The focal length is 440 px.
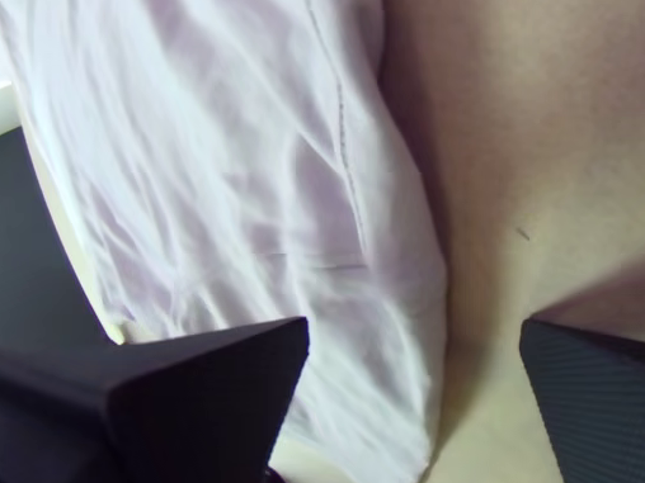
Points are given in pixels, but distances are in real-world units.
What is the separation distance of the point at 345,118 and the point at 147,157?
16.1 centimetres

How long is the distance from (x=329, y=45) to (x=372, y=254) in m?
0.058

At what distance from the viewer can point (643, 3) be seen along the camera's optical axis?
2.10 inches

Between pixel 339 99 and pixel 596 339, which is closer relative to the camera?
pixel 596 339

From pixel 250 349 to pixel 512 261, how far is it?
66mm

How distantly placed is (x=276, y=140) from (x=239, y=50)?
0.034m

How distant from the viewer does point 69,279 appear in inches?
61.16

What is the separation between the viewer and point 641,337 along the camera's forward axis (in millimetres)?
83

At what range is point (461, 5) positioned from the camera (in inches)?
3.13

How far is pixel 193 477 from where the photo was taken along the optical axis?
0.070 m

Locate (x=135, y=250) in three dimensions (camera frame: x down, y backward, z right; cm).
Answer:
(0.9, -33.1, -15.3)

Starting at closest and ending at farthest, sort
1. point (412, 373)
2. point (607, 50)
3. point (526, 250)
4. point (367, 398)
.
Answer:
point (607, 50)
point (526, 250)
point (412, 373)
point (367, 398)

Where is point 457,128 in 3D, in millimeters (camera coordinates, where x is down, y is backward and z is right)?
(-26, -95, 31)

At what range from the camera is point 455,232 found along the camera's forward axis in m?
0.109

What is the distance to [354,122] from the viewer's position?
0.106 m

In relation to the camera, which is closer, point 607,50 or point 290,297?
point 607,50

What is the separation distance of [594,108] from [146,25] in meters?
0.190

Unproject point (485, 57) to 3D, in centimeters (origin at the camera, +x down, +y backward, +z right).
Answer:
(-3.9, -8.2, 3.3)

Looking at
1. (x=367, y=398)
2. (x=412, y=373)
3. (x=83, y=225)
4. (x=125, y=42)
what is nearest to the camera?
(x=412, y=373)

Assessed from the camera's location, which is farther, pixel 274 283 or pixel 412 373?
pixel 274 283

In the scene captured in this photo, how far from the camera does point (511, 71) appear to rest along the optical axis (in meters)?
0.079

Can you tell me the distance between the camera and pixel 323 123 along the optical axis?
12.3 centimetres

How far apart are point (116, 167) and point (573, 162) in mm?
288
